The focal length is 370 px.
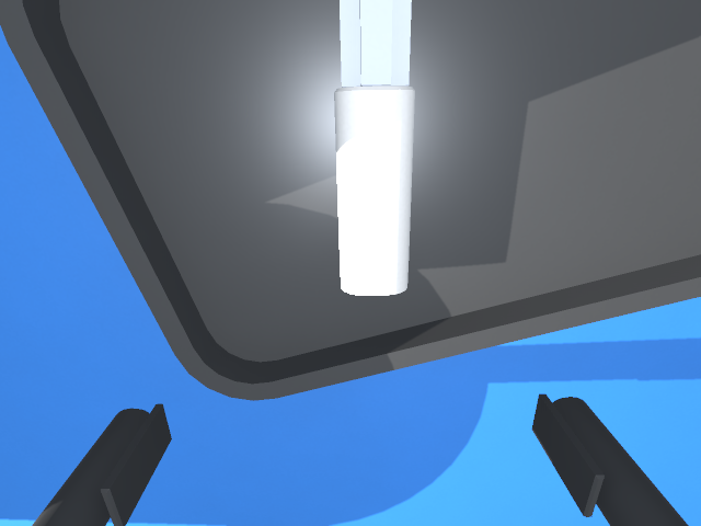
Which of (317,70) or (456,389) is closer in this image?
(317,70)

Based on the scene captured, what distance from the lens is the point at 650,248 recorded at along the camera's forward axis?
3.38 inches

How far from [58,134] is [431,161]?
0.232ft

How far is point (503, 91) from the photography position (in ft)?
0.242

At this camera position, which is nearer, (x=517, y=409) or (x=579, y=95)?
(x=579, y=95)

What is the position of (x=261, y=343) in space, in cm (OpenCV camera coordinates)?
(-2.2, 2.0, 9.4)

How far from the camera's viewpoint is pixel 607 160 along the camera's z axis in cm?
7.9

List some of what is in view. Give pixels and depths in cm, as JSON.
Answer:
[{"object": "tray", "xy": [500, 172], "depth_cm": 7.9}, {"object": "plug", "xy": [375, 146], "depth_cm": 6.5}]

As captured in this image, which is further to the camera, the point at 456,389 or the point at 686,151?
the point at 456,389

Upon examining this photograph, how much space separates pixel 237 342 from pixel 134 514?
0.254 ft

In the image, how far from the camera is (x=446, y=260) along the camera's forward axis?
86mm

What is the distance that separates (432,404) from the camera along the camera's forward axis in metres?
0.105

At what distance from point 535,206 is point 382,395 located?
0.204ft

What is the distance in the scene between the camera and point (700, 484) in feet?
0.385

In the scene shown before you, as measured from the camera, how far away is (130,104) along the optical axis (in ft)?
0.243

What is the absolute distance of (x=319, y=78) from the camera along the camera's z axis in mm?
73

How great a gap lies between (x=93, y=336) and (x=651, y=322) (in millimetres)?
143

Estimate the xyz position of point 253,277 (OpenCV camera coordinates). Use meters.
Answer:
(-0.023, 0.003, 0.088)
